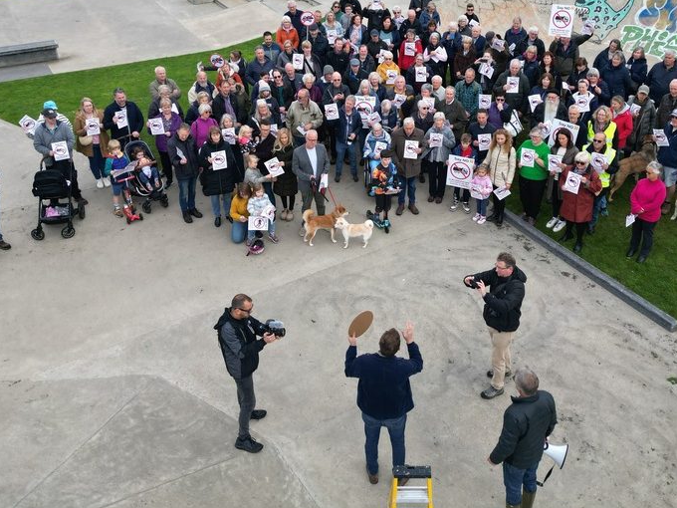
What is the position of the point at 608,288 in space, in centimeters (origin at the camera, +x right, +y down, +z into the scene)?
(432, 55, 1012)

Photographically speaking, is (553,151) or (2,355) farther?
(553,151)

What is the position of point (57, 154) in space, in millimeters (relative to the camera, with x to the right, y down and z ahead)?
(-4937, -1749, 11789)

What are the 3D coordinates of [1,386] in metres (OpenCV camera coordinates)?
(-4.37, 1.72, 8.80)

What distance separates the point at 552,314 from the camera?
9.65 meters

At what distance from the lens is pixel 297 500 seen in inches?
279

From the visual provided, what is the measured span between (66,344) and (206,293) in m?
2.09

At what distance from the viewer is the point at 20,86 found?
61.7 ft

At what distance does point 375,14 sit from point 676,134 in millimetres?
8646

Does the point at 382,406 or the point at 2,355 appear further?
the point at 2,355

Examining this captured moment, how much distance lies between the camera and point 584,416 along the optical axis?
26.0 feet

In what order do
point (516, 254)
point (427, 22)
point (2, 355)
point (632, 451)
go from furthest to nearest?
1. point (427, 22)
2. point (516, 254)
3. point (2, 355)
4. point (632, 451)

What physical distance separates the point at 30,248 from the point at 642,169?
1092cm

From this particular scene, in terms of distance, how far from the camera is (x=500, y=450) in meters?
5.84

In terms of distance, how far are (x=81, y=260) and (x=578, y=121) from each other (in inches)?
366

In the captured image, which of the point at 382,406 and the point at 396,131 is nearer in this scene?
the point at 382,406

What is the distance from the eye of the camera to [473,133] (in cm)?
1195

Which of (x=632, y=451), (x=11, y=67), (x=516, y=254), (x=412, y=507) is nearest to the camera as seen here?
(x=412, y=507)

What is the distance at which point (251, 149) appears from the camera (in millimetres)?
11705

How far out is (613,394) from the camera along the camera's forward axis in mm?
8214

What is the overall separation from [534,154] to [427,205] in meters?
2.49

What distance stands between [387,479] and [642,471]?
2.90m

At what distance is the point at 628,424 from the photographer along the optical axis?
7.78m
